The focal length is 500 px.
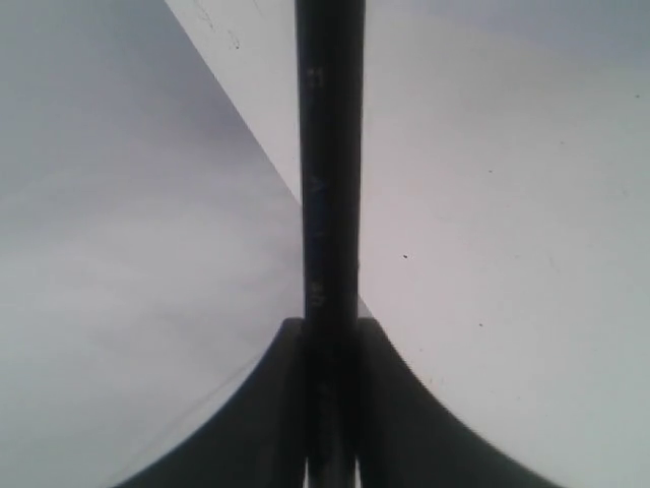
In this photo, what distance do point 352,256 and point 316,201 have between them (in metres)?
0.01

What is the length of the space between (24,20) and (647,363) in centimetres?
36.6

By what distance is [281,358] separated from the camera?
0.10 metres

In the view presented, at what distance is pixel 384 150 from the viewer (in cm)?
22.5

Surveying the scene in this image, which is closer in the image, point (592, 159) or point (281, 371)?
point (281, 371)

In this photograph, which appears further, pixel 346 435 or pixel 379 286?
pixel 379 286

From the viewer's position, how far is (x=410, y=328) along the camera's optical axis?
0.29 meters

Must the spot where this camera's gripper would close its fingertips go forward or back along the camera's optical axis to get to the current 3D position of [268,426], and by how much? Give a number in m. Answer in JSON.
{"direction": "back", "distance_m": 0.046}

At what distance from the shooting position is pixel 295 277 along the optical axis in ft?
1.16

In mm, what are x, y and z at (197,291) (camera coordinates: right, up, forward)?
(-84, -46, 333)

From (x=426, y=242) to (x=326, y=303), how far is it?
14.8cm

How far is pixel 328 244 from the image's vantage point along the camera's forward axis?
9.3cm

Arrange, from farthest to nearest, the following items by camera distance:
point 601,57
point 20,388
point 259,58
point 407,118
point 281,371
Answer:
point 20,388, point 259,58, point 407,118, point 601,57, point 281,371

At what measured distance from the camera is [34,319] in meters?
0.29

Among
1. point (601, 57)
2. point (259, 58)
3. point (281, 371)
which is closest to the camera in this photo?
point (281, 371)

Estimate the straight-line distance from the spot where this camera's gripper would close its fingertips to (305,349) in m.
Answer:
0.02

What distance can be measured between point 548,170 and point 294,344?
4.45 inches

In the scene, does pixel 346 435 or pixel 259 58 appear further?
pixel 259 58

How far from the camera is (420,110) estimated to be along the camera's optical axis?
7.75 inches

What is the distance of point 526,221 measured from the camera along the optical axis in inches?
7.28

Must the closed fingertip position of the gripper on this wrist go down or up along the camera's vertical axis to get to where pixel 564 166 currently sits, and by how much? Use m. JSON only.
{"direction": "up", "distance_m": 0.050}

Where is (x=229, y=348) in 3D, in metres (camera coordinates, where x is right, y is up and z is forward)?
(-0.062, -0.084, 0.332)

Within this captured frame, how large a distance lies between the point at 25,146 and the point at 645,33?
30.8 centimetres

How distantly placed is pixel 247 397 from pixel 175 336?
0.848ft

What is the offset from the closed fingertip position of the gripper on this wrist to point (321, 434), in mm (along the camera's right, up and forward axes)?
(-2, -11, -17)

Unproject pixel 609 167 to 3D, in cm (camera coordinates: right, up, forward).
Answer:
(8.6, 1.6, 15.2)

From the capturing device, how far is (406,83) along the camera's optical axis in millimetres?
195
